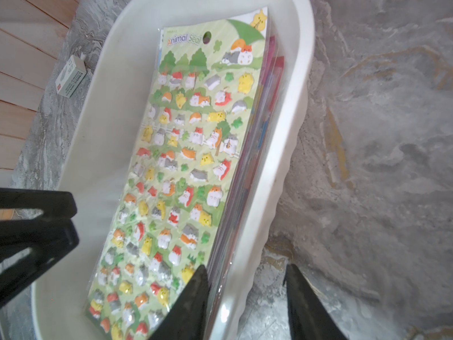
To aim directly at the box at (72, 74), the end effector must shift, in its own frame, up.
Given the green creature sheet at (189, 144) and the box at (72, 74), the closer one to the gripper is the green creature sheet.
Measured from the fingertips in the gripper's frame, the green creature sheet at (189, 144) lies 4.4 cm to the left, 4.2 cm up and 6.2 cm forward.
